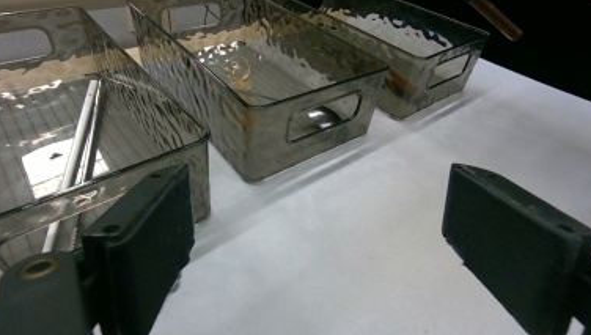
Q1. Measure point 216,54 to point 566,101, straight line. Report lengths in cm.
A1. 49.3cm

Q2. How far is point 234,129 to point 374,69, in cm?
A2. 14.7cm

Q3. Length of the straight line joining point 323,279 and point 439,184, in cm?
A3. 15.3cm

